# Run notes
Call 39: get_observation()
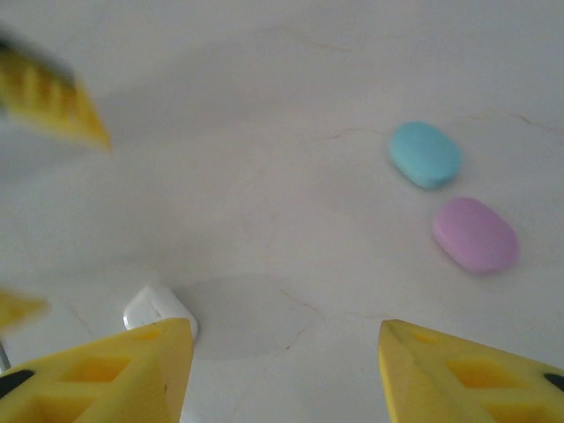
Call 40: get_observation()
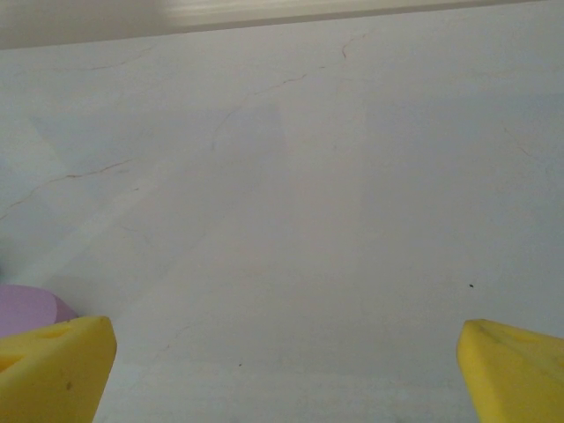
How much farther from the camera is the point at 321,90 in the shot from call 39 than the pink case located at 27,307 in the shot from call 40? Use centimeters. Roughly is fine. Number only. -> 19
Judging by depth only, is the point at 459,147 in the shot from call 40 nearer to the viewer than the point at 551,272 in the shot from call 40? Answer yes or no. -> no
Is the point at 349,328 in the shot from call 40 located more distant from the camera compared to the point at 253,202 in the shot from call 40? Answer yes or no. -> no
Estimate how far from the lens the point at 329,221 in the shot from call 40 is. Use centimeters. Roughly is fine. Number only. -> 20
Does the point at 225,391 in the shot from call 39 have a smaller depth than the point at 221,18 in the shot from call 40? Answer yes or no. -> yes
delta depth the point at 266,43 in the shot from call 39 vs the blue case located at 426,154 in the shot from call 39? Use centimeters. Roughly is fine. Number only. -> 11
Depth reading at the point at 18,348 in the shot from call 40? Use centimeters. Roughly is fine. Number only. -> 7
